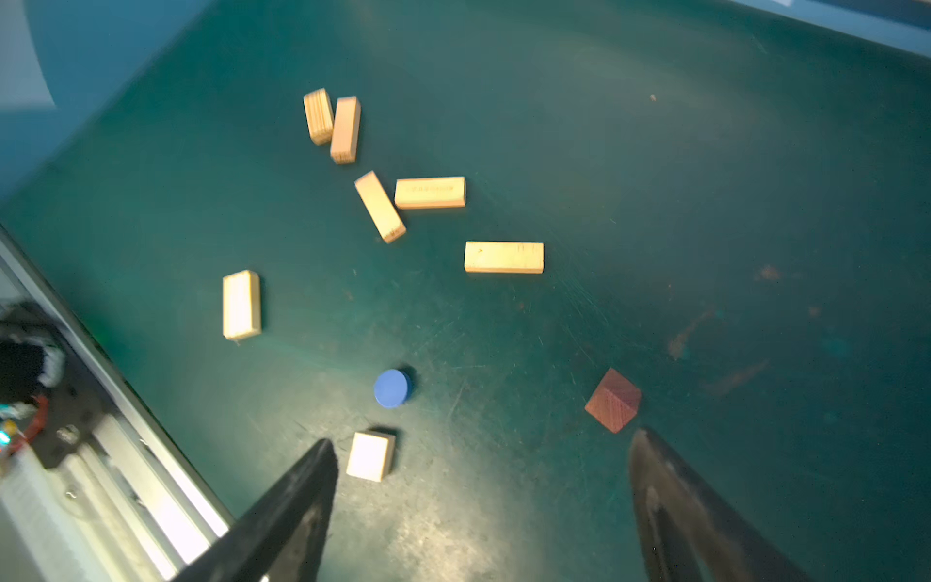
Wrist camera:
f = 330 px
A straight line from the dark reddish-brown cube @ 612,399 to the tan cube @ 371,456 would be 20.0 centimetres long.
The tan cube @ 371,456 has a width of 3.6 centimetres.
